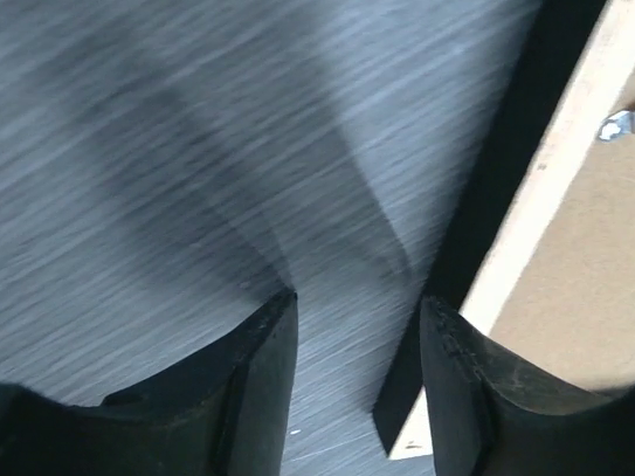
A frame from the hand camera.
(1) camera to the spot at pixel [167, 201] distance pls
Measure in centimetres. Digits only.
Solution: 12.0
(2) The spot at pixel [252, 343] and the spot at pixel [223, 319]: which one is nearer to the camera?
Solution: spot at pixel [252, 343]
(3) Quick one: depth of the spot at pixel [390, 46] in centimetres? Digits only.
Solution: 10.9
